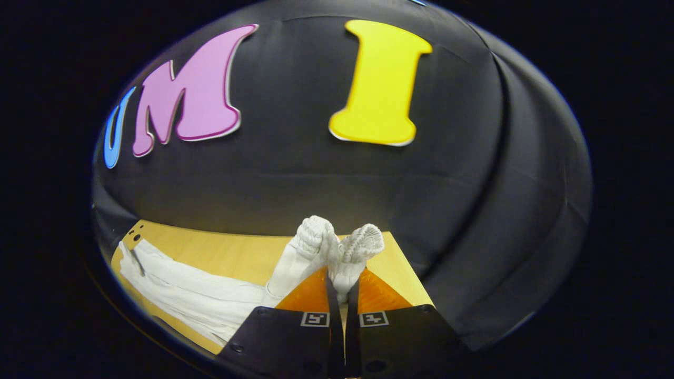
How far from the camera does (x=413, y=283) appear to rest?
30.7cm

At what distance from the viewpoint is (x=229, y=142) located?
295 mm

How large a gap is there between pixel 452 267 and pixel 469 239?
0.12 meters

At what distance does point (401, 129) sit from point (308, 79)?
0.23 m

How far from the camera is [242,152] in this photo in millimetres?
315

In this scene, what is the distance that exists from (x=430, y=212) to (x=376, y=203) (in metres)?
0.20

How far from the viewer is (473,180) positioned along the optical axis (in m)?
0.43

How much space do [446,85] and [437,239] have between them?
0.54 meters

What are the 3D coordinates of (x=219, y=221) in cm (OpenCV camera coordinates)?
(-38.3, 10.1, 44.3)

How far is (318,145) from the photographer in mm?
334

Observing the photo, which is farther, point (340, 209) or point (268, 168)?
point (340, 209)

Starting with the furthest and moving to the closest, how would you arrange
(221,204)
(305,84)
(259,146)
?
(221,204) → (259,146) → (305,84)

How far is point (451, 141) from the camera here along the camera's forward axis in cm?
35.3

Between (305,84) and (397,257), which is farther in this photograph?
(397,257)

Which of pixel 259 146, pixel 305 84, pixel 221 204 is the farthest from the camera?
pixel 221 204

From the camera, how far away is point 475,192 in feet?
1.44

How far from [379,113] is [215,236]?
1.952 ft

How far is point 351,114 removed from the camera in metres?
0.30

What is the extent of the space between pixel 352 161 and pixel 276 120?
19.1cm

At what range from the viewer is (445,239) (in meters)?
0.49

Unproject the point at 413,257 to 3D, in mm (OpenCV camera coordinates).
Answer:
(274, 265, 534)

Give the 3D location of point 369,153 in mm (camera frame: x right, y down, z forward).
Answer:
(69, -102, 360)
